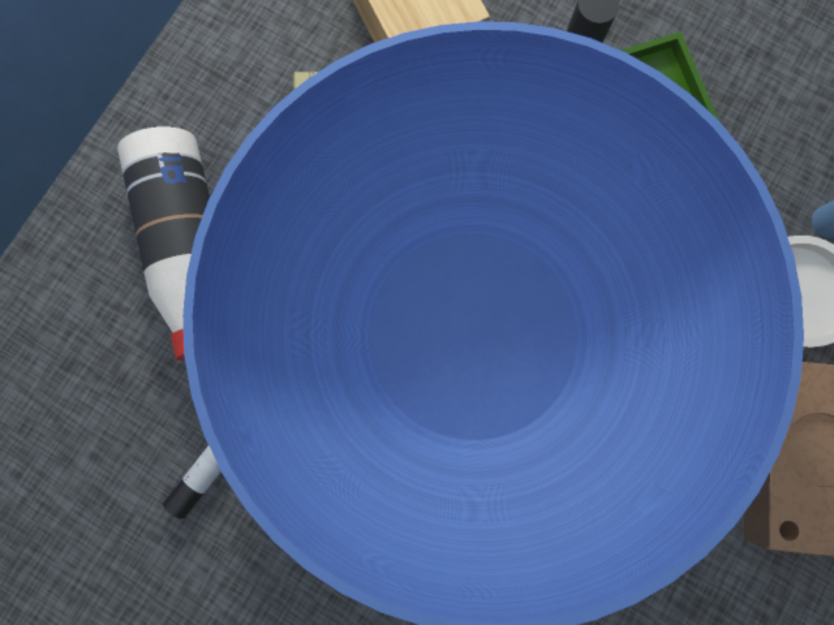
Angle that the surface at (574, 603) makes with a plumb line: 3 deg
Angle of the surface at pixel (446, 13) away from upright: 90 deg
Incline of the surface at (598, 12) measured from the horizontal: 0 deg
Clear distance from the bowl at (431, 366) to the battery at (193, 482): 43 millimeters
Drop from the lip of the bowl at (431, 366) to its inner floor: 99 millimeters
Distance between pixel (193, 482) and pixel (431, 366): 143 millimeters
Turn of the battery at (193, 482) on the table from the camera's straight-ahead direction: 37 deg
